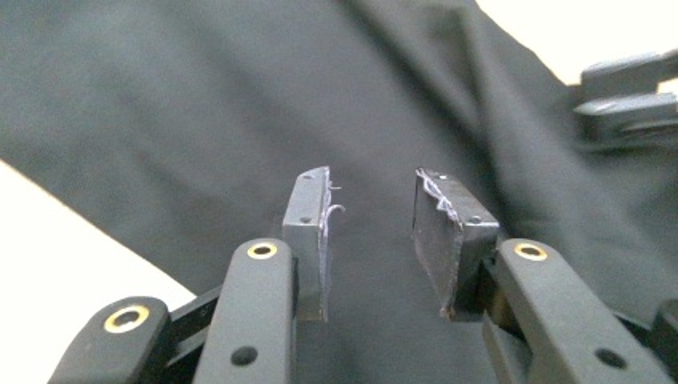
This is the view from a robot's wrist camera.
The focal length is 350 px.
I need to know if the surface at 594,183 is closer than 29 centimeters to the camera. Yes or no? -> yes
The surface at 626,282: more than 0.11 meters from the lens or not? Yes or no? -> yes
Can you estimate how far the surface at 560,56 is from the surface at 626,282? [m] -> 0.152 meters
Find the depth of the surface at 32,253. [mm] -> 127 millimeters
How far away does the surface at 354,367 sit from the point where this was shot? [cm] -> 15.8 centimeters
